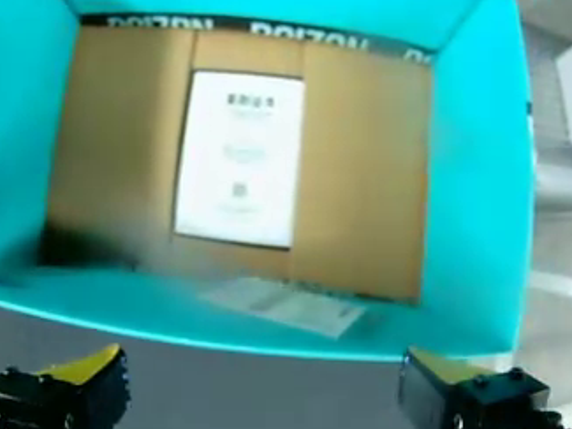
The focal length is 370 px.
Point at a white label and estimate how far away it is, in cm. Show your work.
Pixel: (240, 155)
Endpoints: (231, 242), (250, 74)
Size in the image = √((250 − 231)² + (242 − 74)²) = 169 px
Actual size ≈ 16.3 cm
Distance = focal length × actual size ÷ size in the image = 370 × 16.3 ÷ 169 = 35.7 cm
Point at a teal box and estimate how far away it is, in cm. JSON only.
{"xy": [451, 9], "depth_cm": 25.6}
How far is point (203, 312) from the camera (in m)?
0.240
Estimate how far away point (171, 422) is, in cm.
34.9
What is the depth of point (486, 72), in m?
0.243
